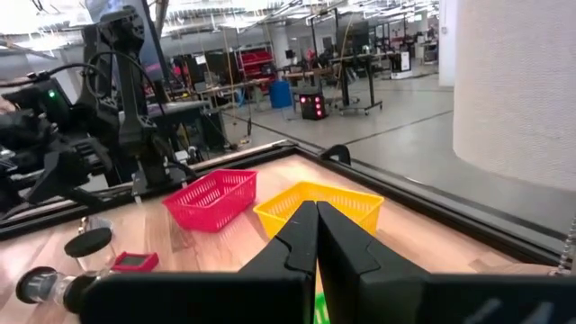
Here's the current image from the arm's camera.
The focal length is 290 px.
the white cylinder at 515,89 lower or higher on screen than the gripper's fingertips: higher
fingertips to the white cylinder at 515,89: 12 cm
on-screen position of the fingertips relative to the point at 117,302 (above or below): above
